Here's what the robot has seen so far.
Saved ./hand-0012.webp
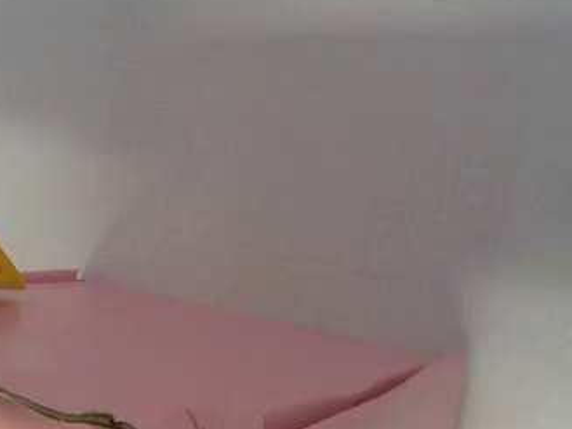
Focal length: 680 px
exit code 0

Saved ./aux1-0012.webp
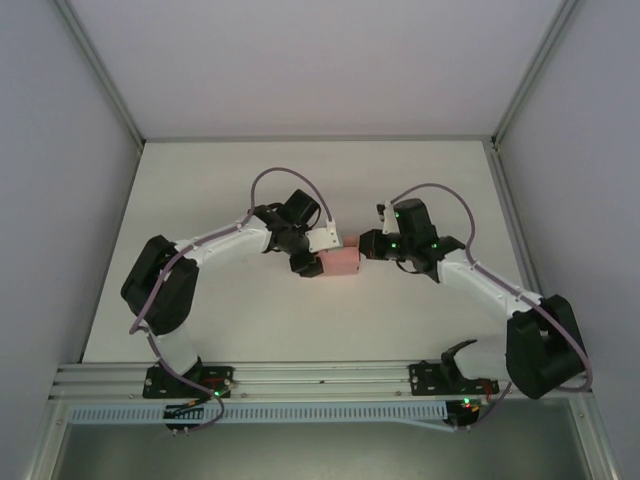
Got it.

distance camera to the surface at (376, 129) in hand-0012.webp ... 0.214 m.
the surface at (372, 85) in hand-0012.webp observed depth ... 0.217 m.
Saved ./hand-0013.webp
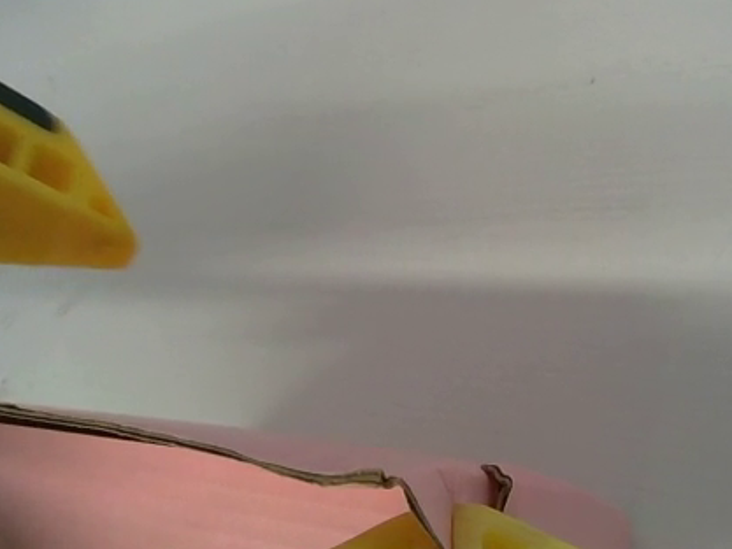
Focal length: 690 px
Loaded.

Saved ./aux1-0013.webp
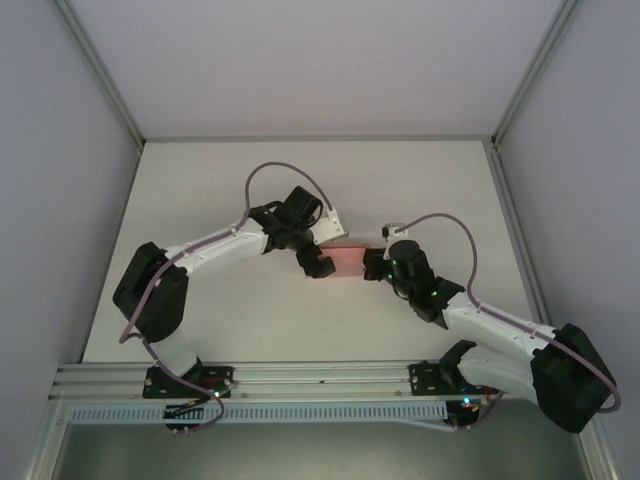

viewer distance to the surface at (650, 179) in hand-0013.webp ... 0.233 m.
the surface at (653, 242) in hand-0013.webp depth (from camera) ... 0.221 m.
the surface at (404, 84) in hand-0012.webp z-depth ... 0.212 m.
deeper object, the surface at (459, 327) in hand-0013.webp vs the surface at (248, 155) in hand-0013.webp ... The surface at (248, 155) in hand-0013.webp.
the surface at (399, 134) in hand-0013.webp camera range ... 0.308 m.
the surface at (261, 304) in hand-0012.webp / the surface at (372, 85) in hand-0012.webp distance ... 0.078 m.
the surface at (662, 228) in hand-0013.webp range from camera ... 0.222 m.
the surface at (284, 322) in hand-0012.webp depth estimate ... 0.220 m.
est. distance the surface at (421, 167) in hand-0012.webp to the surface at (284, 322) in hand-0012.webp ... 0.064 m.
